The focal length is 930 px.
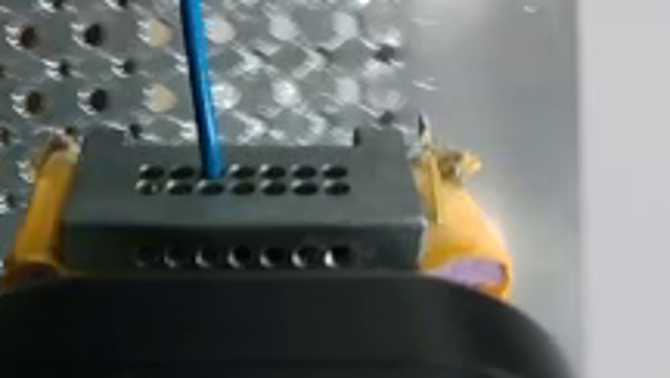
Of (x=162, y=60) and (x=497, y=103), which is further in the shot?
(x=497, y=103)

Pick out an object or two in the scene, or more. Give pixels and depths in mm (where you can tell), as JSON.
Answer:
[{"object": "blue cable", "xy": [193, 13]}, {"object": "dark grey connector", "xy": [240, 215], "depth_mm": 118}]

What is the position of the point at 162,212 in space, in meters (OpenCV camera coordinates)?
(-0.022, 0.003, 0.118)

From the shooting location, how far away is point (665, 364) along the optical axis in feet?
1.075

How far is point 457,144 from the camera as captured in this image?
30.3cm

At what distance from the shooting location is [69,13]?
280mm

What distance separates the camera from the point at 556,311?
0.310 m

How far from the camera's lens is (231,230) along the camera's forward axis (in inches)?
4.59

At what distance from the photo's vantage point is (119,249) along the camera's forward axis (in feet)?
0.382

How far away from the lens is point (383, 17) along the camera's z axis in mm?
297

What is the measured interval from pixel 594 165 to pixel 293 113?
0.329ft

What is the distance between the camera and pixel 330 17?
0.294 metres

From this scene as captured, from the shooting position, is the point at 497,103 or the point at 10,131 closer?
the point at 10,131

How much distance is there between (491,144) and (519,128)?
0.033 ft

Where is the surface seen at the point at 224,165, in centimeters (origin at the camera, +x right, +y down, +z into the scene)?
(-1.5, -0.3, 12.8)

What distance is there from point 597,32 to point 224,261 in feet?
0.738

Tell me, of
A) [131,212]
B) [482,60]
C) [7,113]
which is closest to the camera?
[131,212]

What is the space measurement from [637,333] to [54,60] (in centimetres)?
21.1
